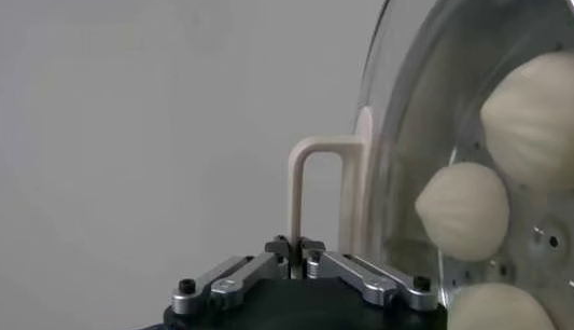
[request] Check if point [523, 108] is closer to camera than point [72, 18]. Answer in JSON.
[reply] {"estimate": true}
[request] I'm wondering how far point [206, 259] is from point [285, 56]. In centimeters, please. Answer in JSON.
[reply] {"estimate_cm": 34.0}
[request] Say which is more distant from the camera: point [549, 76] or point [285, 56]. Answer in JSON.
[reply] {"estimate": "point [285, 56]"}
